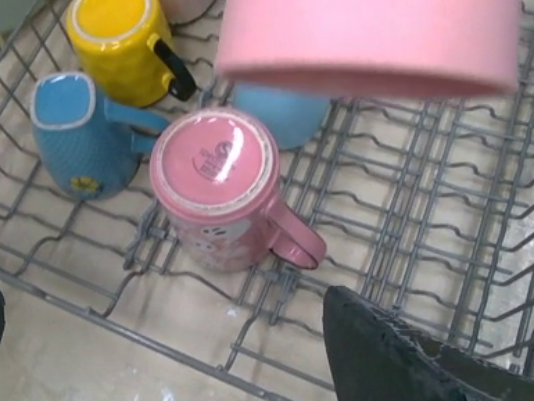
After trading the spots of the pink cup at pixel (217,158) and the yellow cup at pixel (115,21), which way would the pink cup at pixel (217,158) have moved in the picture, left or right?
left
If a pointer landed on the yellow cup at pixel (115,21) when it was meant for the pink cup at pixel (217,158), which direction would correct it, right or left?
right
